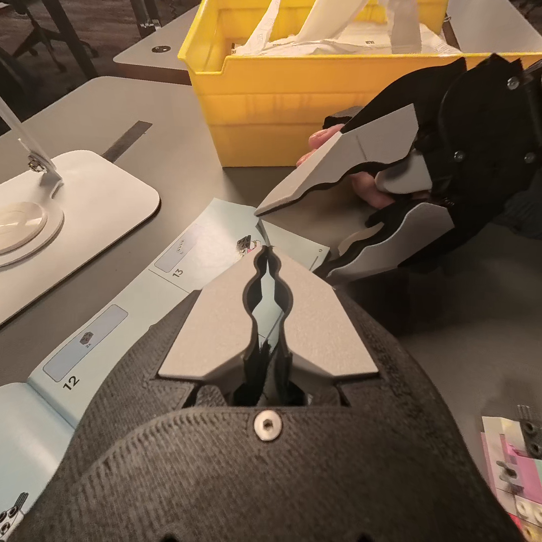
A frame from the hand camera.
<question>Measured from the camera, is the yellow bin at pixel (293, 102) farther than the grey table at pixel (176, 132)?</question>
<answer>no</answer>
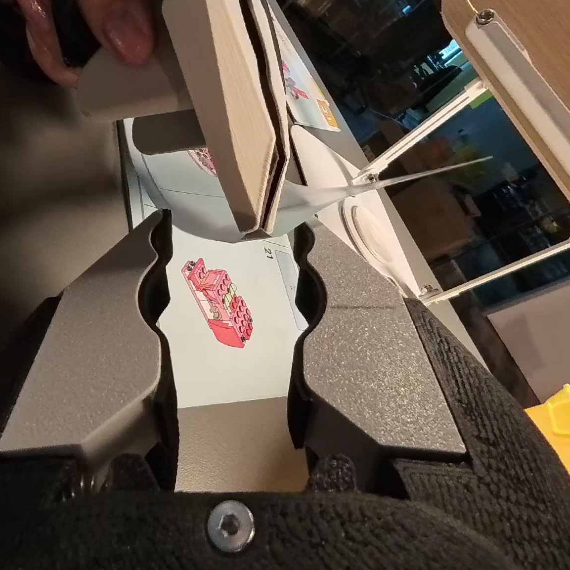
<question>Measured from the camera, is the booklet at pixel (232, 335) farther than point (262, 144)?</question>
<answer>yes</answer>
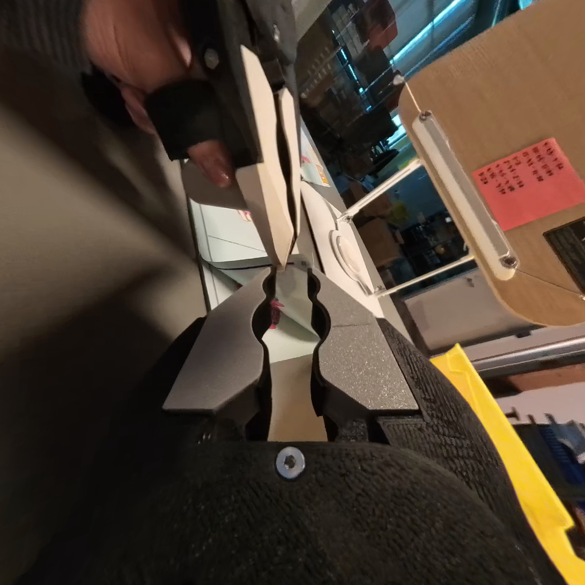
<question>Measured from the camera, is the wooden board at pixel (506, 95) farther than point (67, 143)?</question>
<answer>yes</answer>
